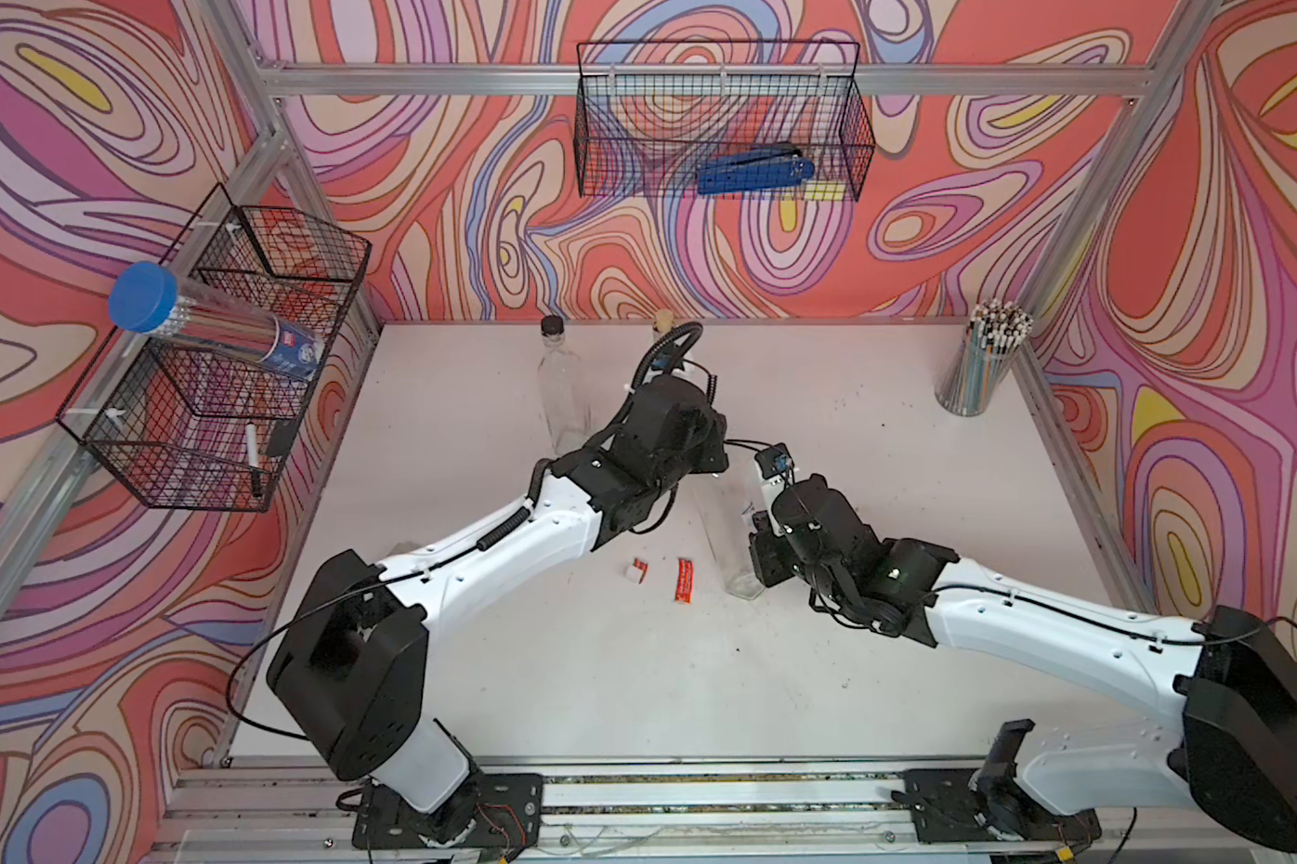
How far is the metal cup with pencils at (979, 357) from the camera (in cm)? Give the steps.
Edges: (948, 411), (1010, 303)
Physical span ~ 19.6 cm
Span in pixels = sqrt((1010 - 948)**2 + (411 - 303)**2) = 125 px
Focal length ~ 680 px
Distance from the camera = focal length * physical span / span in pixels = 680 * 19.6 / 125 = 106.6 cm
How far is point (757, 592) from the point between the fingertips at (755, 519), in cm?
11.2
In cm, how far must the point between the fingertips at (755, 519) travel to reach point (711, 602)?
14.8
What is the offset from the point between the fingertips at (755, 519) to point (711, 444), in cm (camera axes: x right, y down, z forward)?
-6.1, -10.1, -9.7
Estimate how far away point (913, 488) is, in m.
1.018
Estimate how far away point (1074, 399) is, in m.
1.137
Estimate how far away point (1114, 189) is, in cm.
102.0
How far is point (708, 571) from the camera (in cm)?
92.9
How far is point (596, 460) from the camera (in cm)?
62.0
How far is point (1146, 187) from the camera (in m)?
0.966
